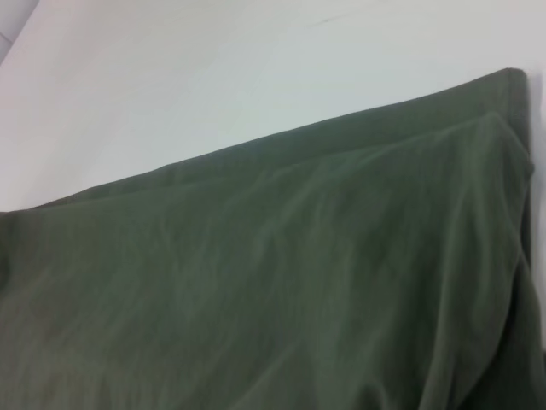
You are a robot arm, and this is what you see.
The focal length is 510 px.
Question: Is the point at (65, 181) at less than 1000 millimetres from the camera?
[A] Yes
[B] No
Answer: A

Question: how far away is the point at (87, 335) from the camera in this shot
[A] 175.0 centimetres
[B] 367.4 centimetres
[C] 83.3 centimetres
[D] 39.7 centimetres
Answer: D

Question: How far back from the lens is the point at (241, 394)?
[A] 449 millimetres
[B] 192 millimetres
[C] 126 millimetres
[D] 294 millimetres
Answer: D

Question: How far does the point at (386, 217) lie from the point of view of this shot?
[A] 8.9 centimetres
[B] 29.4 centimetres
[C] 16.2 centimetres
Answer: B

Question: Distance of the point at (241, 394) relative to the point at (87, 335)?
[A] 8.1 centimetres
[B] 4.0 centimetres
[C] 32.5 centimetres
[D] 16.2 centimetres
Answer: D

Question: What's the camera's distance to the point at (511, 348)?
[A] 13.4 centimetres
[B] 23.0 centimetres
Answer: B

